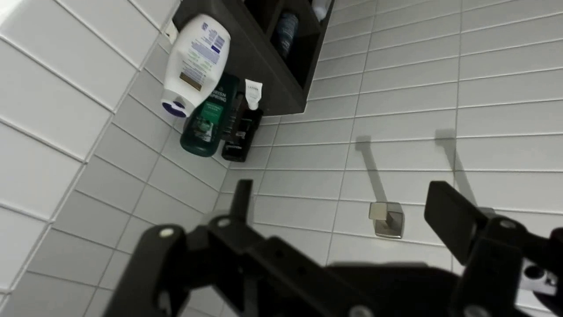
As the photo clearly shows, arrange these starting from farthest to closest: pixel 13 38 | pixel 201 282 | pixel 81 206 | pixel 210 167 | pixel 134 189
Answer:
1. pixel 210 167
2. pixel 134 189
3. pixel 81 206
4. pixel 13 38
5. pixel 201 282

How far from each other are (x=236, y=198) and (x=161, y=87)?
27.90 inches

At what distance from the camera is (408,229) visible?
24.29 inches

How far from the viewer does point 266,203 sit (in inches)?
32.33

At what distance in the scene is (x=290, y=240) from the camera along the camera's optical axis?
2.405 feet

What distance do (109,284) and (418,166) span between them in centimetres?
67.8

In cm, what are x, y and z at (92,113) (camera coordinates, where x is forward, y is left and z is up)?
(40.1, 23.6, 5.6)

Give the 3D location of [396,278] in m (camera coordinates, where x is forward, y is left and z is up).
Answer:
(0.091, -0.032, -0.034)

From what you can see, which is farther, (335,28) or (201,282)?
(335,28)

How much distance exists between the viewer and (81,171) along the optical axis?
0.39m

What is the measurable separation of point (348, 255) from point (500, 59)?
1.767ft

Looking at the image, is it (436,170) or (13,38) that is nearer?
(13,38)

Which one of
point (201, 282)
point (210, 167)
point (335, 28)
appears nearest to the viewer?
point (201, 282)

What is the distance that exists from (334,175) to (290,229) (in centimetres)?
16.4

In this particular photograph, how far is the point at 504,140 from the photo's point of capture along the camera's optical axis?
0.62m

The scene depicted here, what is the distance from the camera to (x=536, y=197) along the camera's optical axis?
545 mm

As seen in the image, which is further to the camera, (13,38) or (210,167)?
(210,167)

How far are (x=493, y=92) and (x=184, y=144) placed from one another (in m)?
0.68

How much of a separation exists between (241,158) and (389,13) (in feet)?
2.00

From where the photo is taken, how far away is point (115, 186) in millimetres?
669

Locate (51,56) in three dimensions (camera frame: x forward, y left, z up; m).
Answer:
(0.367, 0.262, 0.116)

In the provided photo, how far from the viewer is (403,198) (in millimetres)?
653

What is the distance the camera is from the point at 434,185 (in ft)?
0.51
